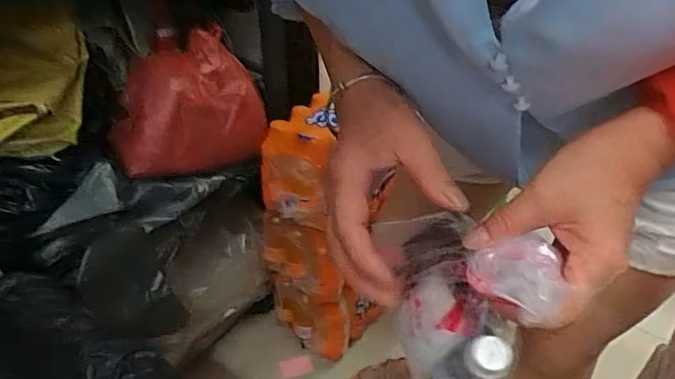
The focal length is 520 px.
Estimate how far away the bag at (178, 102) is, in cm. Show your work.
Edges: (110, 129), (267, 129)
Actual span ≈ 23.2 cm
Apparent span = 267 - 110 = 157 px
Distance = focal length × actual span / apparent span = 520 × 23.2 / 157 = 76.8 cm
